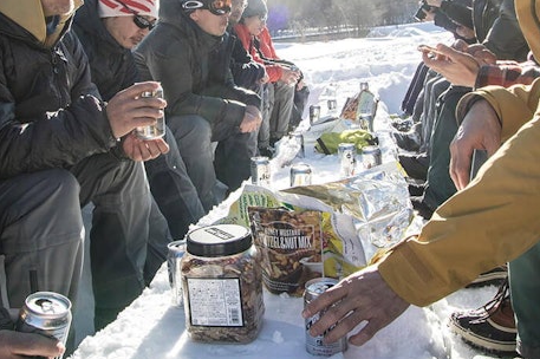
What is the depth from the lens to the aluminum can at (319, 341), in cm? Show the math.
Edge pixels: (318, 277), (327, 356)
Physical span across the view ≈ 18.9 cm
Span in the image = √((327 − 318)² + (356 − 277)²) = 80 px
Focal length ≈ 590 px
Distance = focal length × physical span / span in the image = 590 × 18.9 / 80 = 139.4 cm
